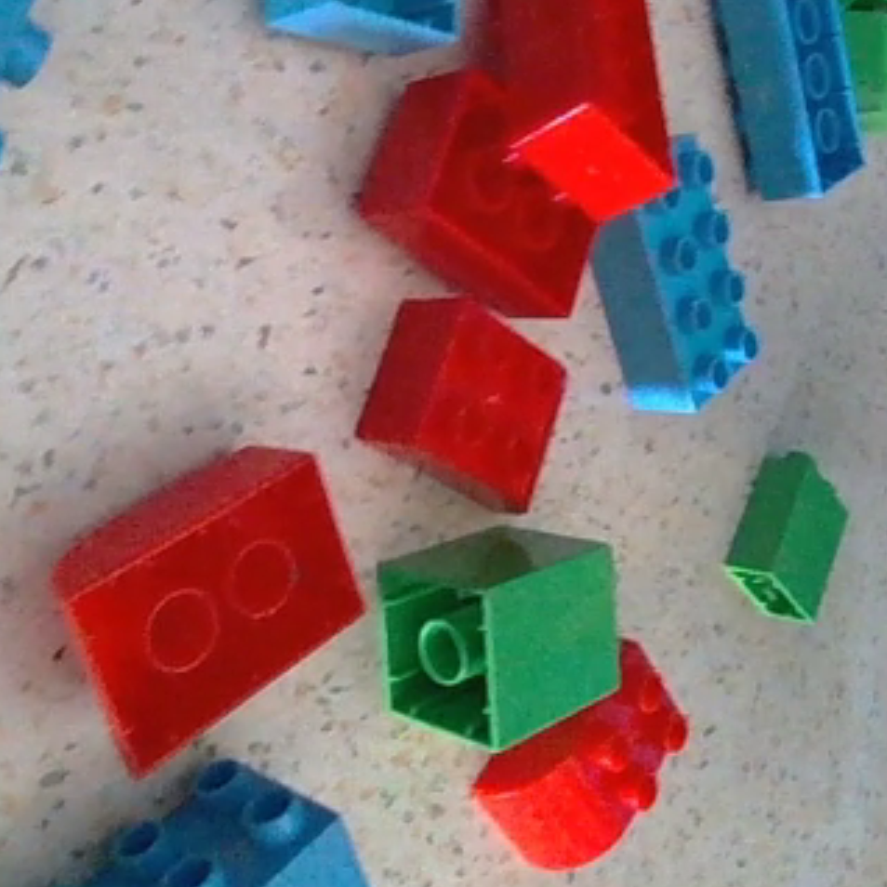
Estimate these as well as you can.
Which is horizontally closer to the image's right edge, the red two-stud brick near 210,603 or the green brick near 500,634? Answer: the green brick
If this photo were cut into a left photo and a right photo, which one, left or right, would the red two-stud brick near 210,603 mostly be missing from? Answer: right
